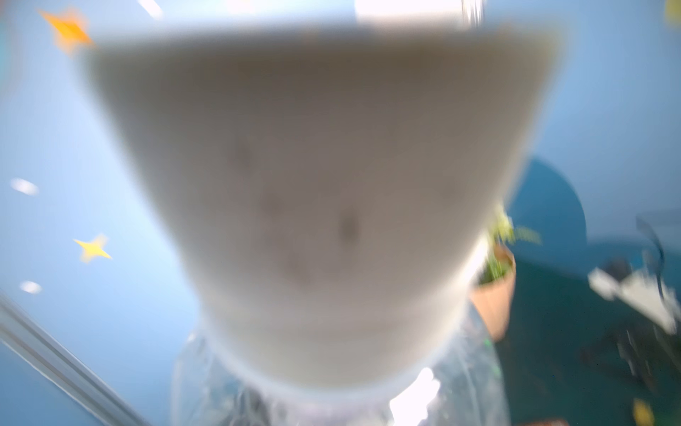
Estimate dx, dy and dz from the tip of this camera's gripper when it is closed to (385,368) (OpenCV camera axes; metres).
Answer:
(0.035, 0.040, 0.073)

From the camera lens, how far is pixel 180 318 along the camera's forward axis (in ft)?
1.736

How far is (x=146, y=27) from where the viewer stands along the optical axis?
1.243 feet

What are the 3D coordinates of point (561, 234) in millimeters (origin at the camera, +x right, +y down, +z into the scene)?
(609, 12, 643)

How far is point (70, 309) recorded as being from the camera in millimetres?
441

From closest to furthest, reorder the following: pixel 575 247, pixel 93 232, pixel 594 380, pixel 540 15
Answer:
1. pixel 93 232
2. pixel 594 380
3. pixel 540 15
4. pixel 575 247

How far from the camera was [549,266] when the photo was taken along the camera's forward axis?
2.285 feet

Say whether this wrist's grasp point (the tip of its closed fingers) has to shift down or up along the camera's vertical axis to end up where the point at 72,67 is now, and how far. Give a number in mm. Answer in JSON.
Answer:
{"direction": "up", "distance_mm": 280}

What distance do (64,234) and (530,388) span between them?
2.988 feet

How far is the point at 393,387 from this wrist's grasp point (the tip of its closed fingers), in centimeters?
9.0

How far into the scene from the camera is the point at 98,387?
0.490m

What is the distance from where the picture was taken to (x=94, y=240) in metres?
0.427

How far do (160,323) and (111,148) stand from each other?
0.339 metres

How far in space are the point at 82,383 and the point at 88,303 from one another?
0.163 metres

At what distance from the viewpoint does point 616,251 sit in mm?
562

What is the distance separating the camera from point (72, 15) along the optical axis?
348 mm

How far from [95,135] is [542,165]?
0.948 metres

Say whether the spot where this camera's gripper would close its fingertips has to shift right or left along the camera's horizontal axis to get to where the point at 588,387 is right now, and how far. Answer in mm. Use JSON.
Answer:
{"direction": "right", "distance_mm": 482}

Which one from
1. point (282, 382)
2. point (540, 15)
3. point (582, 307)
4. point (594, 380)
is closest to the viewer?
point (282, 382)

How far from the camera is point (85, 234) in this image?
41.9cm

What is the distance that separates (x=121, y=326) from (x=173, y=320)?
0.297 feet

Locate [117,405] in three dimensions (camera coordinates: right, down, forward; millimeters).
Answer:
(-472, 353, 512)

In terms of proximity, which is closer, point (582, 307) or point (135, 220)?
point (135, 220)

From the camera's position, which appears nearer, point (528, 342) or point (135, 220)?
point (135, 220)

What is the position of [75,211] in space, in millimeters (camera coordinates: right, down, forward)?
(-444, -31, 405)

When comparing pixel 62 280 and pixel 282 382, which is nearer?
pixel 282 382

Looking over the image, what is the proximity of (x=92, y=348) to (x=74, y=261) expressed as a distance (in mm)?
178
